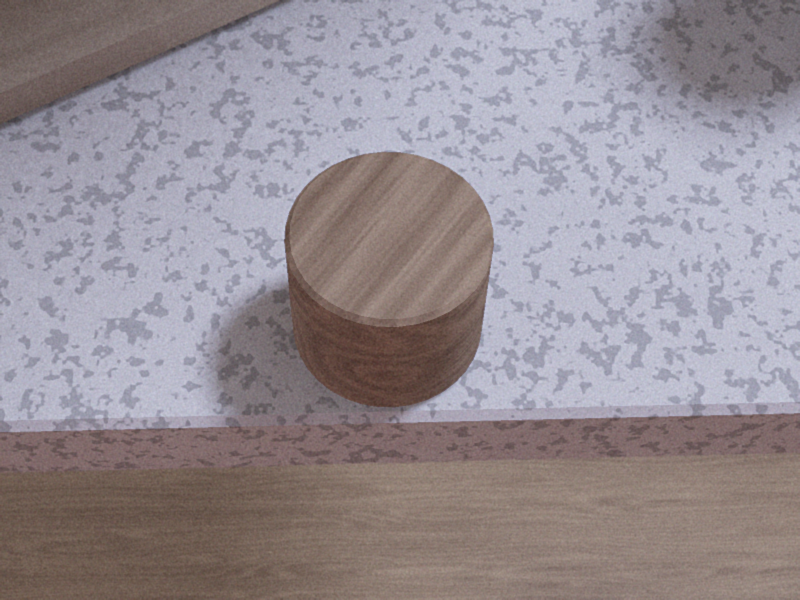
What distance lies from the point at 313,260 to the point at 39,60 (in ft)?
0.36

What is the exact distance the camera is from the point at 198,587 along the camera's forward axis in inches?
49.57

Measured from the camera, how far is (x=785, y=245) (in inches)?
13.40

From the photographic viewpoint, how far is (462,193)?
298 millimetres

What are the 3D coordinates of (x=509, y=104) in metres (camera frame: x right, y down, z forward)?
(0.029, -0.052, 0.362)

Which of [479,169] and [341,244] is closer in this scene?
[341,244]

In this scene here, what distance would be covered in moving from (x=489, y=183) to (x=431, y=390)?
2.55 inches

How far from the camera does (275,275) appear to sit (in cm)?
33.3

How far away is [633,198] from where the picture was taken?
13.66 inches

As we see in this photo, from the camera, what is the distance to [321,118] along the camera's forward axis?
358mm

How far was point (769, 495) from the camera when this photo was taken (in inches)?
51.83

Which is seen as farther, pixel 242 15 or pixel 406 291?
pixel 242 15

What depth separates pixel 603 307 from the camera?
0.33 meters

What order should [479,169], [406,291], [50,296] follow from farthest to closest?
[479,169]
[50,296]
[406,291]

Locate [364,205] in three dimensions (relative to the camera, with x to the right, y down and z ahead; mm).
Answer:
(-8, -21, 295)

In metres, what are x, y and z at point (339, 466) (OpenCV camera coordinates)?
(-0.059, 0.163, 1.324)

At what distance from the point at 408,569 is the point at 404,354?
1.01 m

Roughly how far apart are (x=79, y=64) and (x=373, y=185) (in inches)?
3.96

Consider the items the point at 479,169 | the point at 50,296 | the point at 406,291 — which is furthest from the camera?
the point at 479,169

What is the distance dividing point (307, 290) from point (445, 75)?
106mm

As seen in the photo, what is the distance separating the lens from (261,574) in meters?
1.27

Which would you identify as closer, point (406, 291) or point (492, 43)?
point (406, 291)
